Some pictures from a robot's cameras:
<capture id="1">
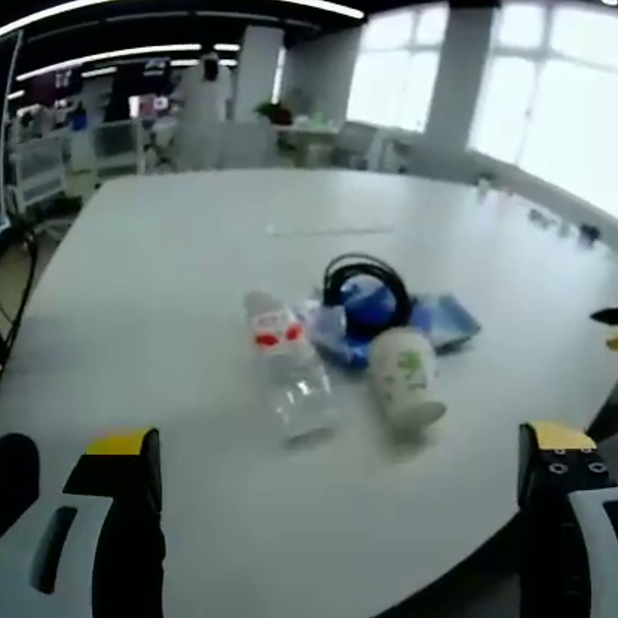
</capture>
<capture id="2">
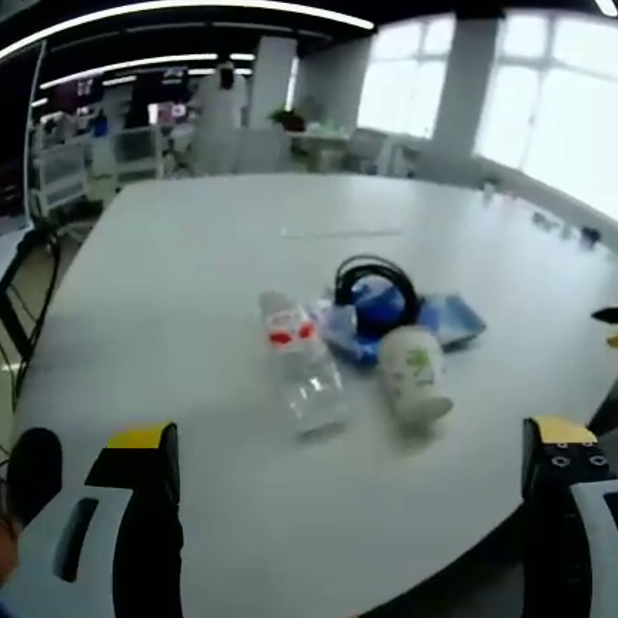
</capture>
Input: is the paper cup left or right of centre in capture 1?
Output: Right
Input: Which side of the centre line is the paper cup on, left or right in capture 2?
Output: Right
